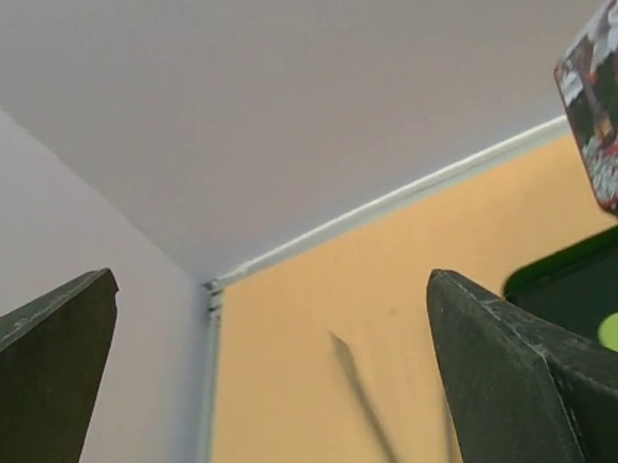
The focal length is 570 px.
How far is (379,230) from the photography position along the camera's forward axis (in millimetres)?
763

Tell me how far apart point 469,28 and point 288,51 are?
0.202 meters

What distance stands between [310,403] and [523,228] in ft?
1.016

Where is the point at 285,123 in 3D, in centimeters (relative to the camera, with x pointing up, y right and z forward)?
(13.4, -2.9, 70.5)

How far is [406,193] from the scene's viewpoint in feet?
2.552

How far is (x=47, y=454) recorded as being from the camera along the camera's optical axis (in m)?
0.110

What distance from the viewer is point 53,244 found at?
66.9 centimetres

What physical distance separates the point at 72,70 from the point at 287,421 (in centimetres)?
46.6

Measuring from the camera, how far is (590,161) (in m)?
0.330

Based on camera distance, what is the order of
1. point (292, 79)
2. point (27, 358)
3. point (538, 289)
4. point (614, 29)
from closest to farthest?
point (27, 358)
point (614, 29)
point (538, 289)
point (292, 79)

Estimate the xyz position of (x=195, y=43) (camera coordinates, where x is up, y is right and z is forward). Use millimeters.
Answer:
(208, -126, 622)

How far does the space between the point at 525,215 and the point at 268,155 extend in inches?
12.62

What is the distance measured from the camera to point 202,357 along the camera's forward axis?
2.708 ft

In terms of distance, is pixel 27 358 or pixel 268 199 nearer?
pixel 27 358

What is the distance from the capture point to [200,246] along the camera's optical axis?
85.1cm

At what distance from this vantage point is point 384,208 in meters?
0.786

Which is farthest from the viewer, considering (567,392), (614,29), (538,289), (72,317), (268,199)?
(268,199)

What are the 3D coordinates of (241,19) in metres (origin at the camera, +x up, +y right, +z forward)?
(0.228, -0.072, 0.606)

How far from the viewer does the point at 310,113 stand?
0.695 metres

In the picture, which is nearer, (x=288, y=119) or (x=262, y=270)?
(x=288, y=119)

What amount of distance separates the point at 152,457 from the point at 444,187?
0.493 m

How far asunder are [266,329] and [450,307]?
0.637 metres

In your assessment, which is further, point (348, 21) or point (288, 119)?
point (288, 119)
